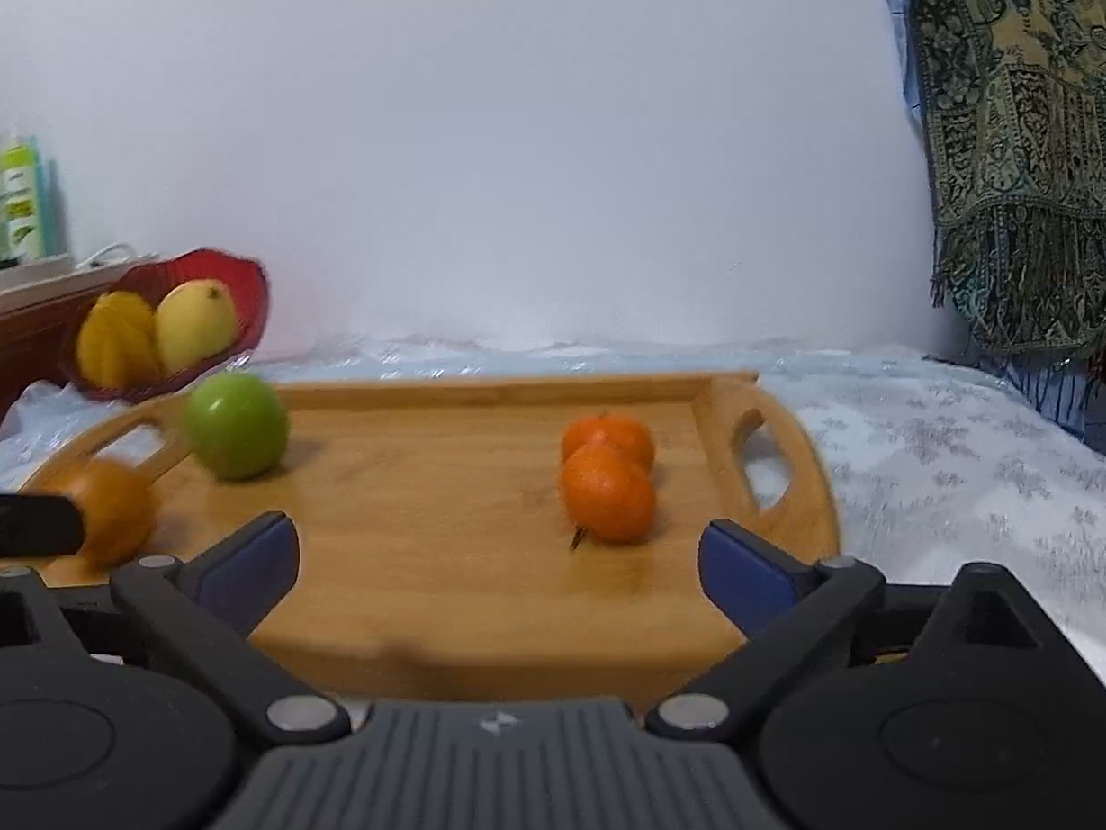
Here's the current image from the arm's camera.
If the green apple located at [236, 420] started tipping sideways toward the tangerine located at [606, 490], which side of the green apple, left or right as the camera sees it, would need a brace?

Right

To avoid crossing, the arm entering from the image's right edge should take which object, the green apple or the tangerine located at [606, 490]?

The tangerine

